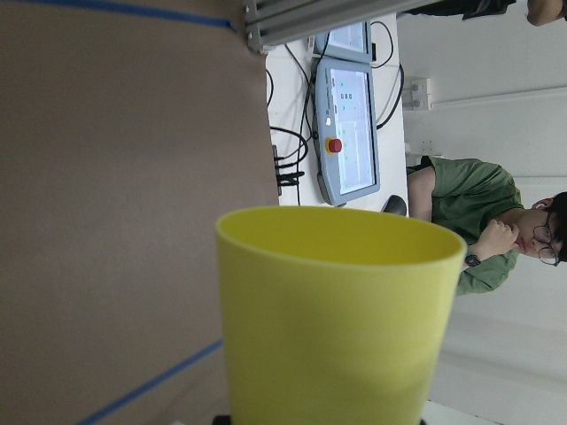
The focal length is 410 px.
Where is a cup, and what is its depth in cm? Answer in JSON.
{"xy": [337, 296], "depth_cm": 11.9}
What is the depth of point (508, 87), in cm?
203.8
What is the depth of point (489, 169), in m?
1.322
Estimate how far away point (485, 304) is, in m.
2.402
